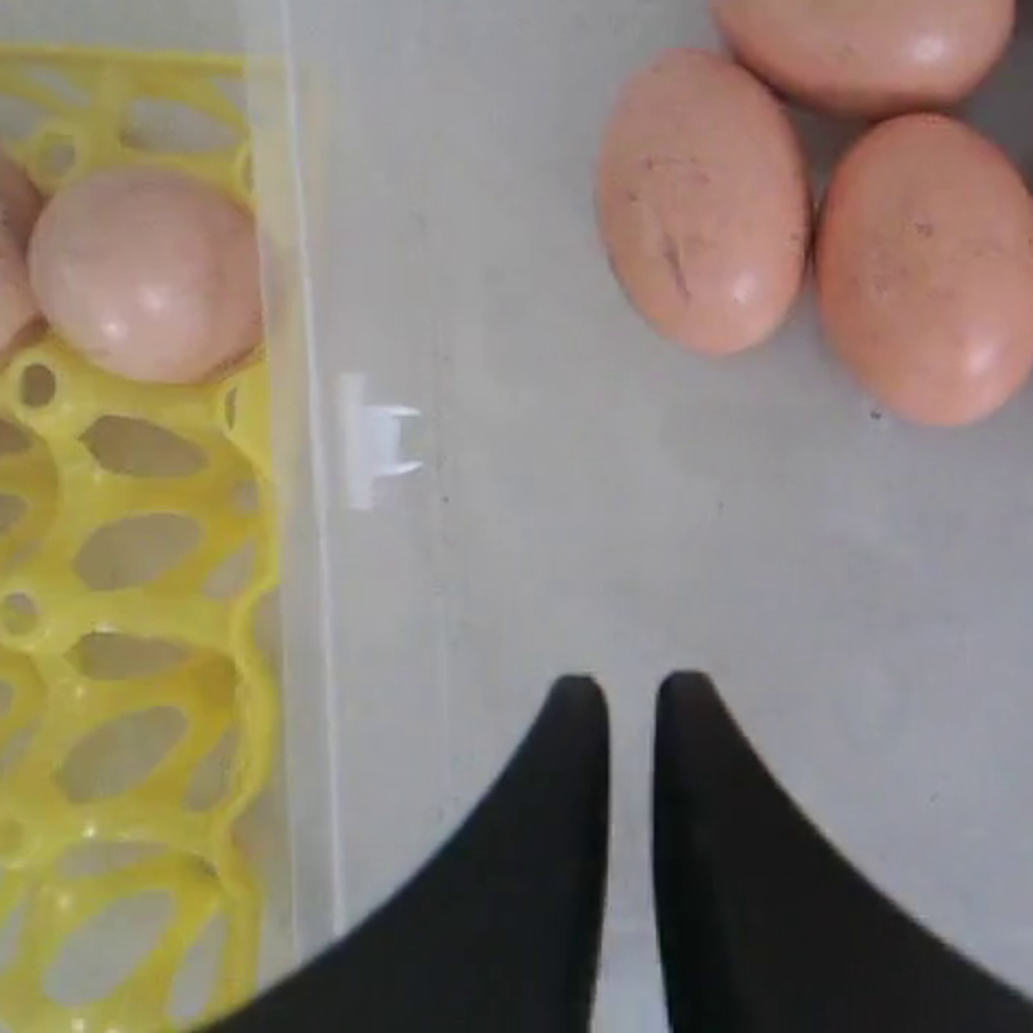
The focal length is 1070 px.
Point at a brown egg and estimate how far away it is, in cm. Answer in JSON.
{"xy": [931, 236], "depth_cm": 19.0}
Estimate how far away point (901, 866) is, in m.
0.243
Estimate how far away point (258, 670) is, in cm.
23.6
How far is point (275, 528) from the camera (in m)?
0.234
